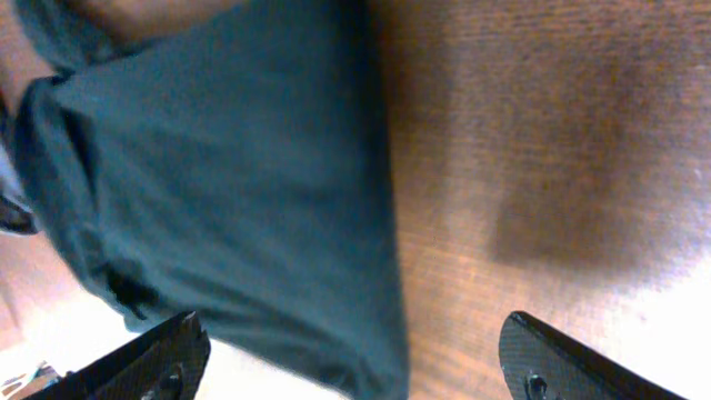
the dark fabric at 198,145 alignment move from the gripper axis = left 0.075 meters; up 0.023 meters
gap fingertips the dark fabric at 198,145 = 0.124 meters
